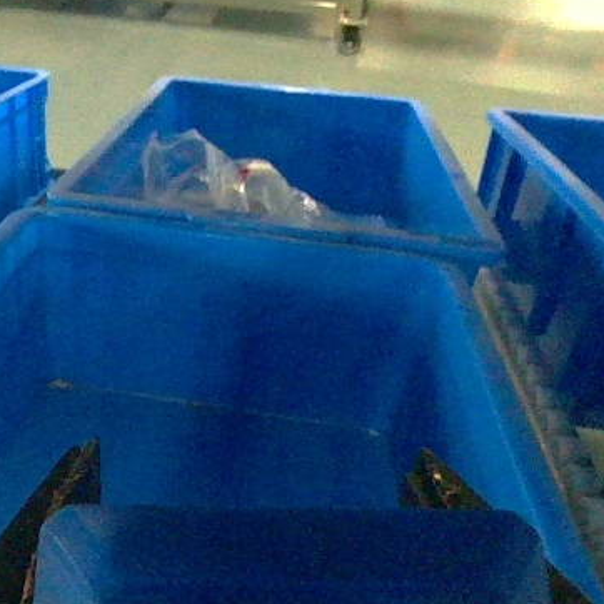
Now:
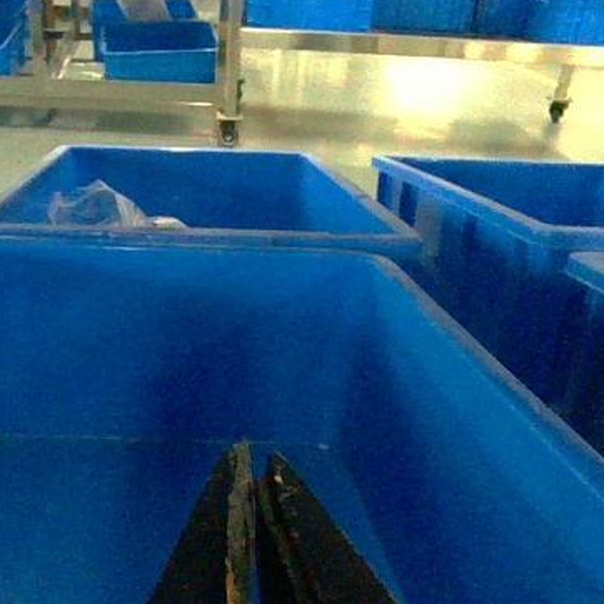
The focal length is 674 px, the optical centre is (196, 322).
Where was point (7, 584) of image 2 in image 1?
hidden
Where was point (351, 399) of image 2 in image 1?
[404, 399]
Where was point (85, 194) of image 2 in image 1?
[180, 140]
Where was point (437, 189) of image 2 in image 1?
[545, 168]
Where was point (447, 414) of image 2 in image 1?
[477, 461]
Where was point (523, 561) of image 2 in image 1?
out of view
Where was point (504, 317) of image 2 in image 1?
[587, 323]
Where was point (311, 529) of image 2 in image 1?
on the gripper
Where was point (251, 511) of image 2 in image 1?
on the gripper
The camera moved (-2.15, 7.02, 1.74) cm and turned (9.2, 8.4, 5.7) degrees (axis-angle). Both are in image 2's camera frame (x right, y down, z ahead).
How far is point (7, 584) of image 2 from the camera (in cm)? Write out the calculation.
In image 1: hidden, so can't triangulate
Estimated depth ≈ 38.7 cm
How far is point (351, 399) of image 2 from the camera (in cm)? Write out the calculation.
In image 1: (404, 399)
Lens distortion: small
Without the rotation = (404, 399) rotated by (-9.2, -8.4, -5.7) degrees = (316, 491)
Parallax in y = 491 - 399 = 92 px
Pixels from centre = 491 - 322 = 169 px
Depth = (focal length * move down - pixels from centre * move ahead) / parallax = (674 * 7.02 - 169 * 1.74) / 92 = (4731.48 - 294.06) / 92 = 4437.42 / 92 = 48.2 cm
